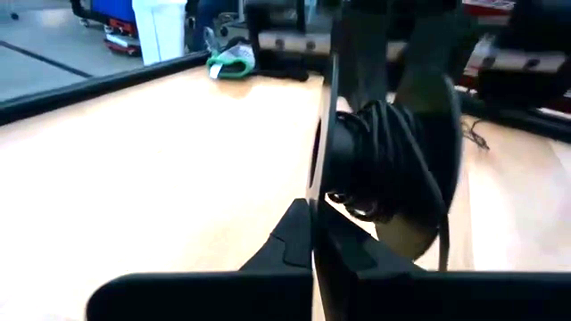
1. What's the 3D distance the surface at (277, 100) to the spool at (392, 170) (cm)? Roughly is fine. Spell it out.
Thirty-eight centimetres
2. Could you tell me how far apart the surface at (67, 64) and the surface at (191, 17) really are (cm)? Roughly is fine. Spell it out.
One hundred fifteen centimetres
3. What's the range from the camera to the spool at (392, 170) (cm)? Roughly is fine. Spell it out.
Eleven centimetres
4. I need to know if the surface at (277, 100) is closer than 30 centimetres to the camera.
No
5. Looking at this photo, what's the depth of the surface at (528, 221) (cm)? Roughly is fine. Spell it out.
Thirty centimetres
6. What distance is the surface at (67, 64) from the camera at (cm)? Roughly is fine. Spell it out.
Two hundred forty-nine centimetres
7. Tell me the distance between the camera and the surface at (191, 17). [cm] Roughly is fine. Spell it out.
Two hundred sixty-three centimetres
